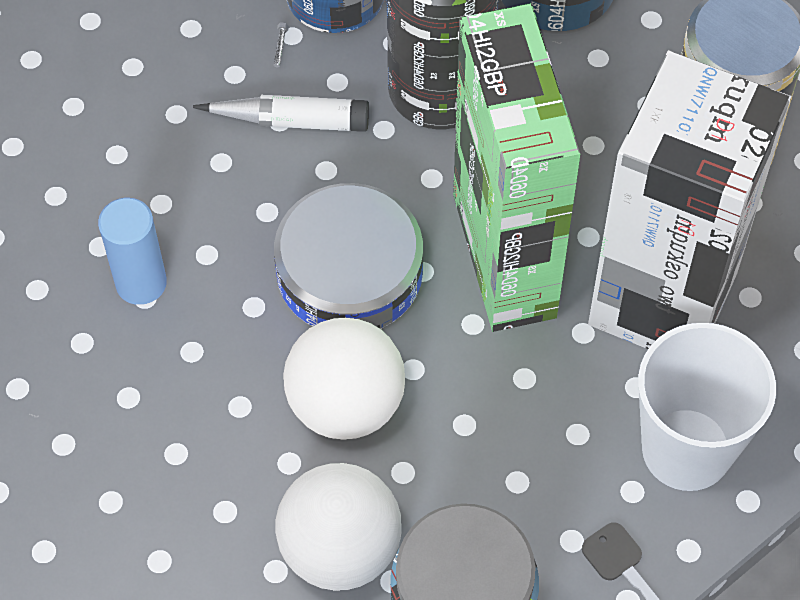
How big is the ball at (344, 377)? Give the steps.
Real size: about 6.5 cm
Endpoints: (344, 318), (344, 438)
Apparent size = 438 - 318 = 120 px
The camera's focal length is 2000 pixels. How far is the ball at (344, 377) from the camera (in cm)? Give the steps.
Depth = focal length * real size / apparent size = 2000 * 6.5 / 120 = 108.3 cm
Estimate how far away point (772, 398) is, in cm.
103.1
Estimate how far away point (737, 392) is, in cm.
107.8
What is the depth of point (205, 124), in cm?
121.0
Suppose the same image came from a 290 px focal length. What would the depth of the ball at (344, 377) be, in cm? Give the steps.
Depth = focal length * real size / apparent size = 290 * 6.5 / 120 = 15.7 cm
